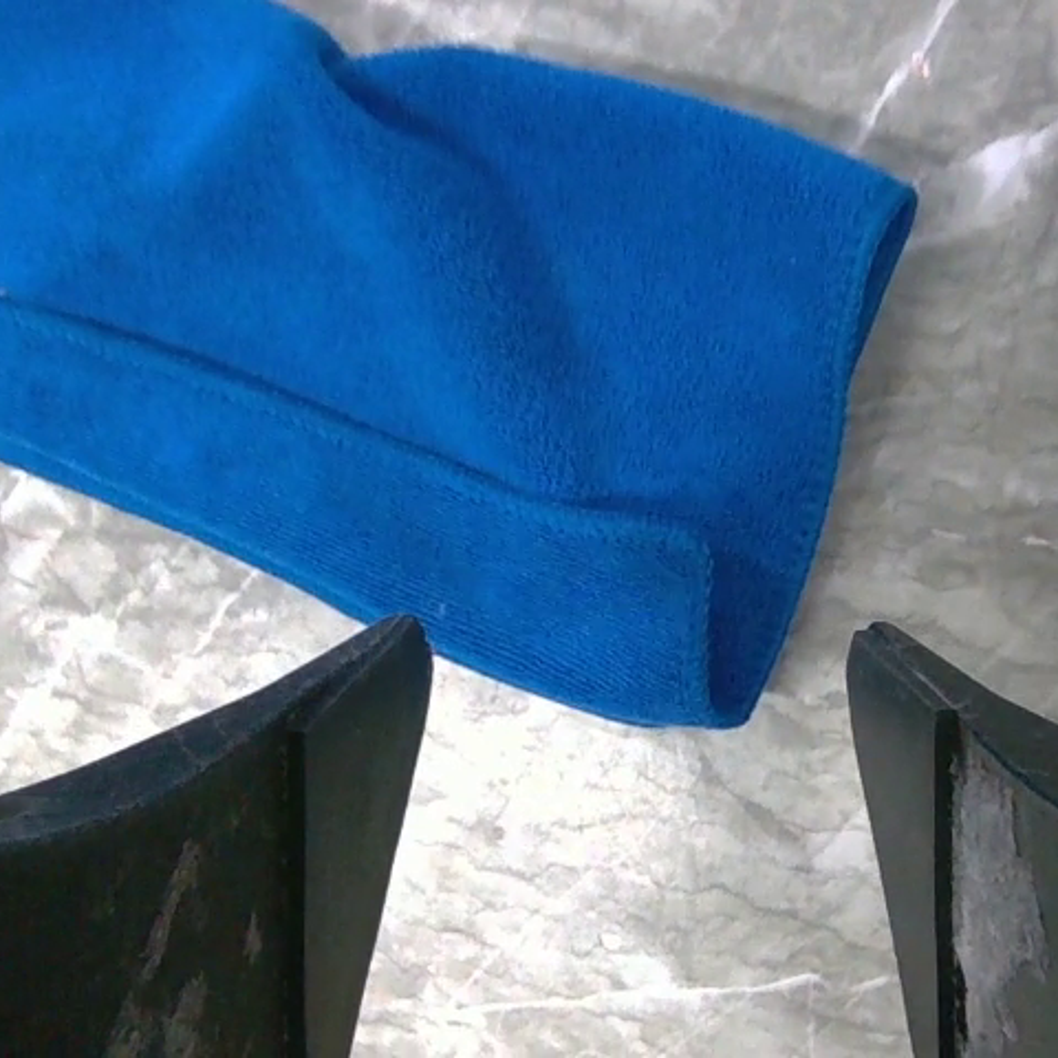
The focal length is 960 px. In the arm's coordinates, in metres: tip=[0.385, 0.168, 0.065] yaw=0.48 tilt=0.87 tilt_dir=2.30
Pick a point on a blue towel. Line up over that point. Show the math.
Blue towel: at (413, 314)
Where the gripper would land: (702, 612)
Gap right in the picture ≈ -0.063 m
Gap up in the picture ≈ 0.061 m
Picture right, in the arm's axes = (cos(yaw), sin(yaw)) = (cos(0.48), sin(0.48)) = (0.887, 0.462)
Picture up, in the arm's axes = (-sin(yaw), cos(yaw)) = (-0.462, 0.887)
Move = gap right × picture right + gap up × picture up = -0.063 × (0.887, 0.462) + 0.061 × (-0.462, 0.887) = (-0.084, 0.025) m
New position = tip + move = (0.385, 0.168) + (-0.084, 0.025) = (0.301, 0.193) m
Distance to move = √((-0.084)² + 0.025²) = 0.088 m
Lined up already (within 0.02 m)? 0.088 ≥ 0.02, so no
